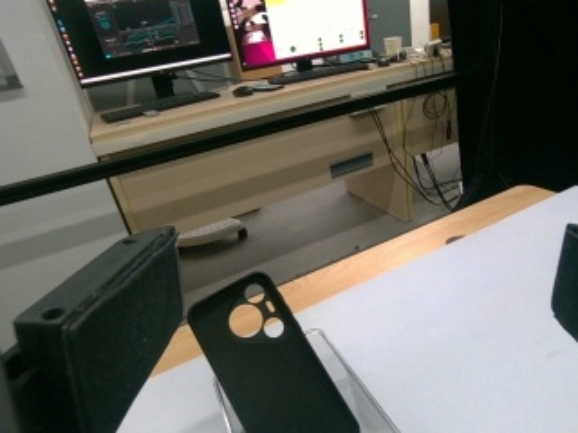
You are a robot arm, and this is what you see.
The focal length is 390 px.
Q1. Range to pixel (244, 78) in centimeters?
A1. 187

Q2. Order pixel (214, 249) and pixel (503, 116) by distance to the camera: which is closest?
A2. pixel (503, 116)

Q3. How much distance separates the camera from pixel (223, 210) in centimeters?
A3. 153

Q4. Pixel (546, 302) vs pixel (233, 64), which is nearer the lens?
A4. pixel (546, 302)

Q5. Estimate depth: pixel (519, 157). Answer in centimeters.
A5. 147

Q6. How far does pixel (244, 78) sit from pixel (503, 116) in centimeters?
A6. 115

